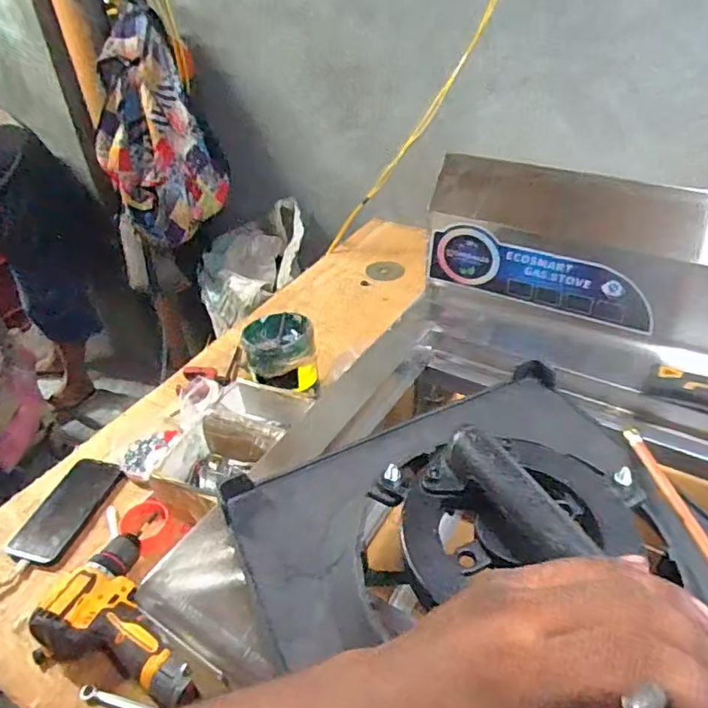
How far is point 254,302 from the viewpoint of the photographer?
4.394 ft

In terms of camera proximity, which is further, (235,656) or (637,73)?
(637,73)

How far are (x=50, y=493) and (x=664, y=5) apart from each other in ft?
3.85

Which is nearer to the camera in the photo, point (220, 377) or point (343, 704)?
point (343, 704)

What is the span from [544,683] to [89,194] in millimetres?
2069

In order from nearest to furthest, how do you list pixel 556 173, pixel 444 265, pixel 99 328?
pixel 556 173
pixel 444 265
pixel 99 328

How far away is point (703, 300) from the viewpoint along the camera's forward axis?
0.54 meters

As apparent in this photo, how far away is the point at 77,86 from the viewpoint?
1.64 meters

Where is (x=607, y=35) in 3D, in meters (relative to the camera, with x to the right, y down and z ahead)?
(0.402, -0.506, 0.884)

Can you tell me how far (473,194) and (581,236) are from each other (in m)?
0.11

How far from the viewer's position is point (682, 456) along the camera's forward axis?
0.48 m

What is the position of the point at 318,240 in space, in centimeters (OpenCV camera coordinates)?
(-9.8, -31.7, 155.3)

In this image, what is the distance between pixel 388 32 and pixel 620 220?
93.6 cm

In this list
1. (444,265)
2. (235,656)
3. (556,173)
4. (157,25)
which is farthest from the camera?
(157,25)

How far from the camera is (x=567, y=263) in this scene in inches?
21.69

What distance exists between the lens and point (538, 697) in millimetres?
180

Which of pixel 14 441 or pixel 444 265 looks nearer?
pixel 444 265

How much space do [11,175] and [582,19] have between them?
1546 mm

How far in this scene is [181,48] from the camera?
134.7 centimetres

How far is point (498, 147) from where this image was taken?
42.16 inches

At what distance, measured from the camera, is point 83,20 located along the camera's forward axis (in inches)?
59.43

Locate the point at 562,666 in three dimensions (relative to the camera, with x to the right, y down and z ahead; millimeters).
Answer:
(67, 100, 180)

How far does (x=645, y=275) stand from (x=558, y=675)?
0.46m
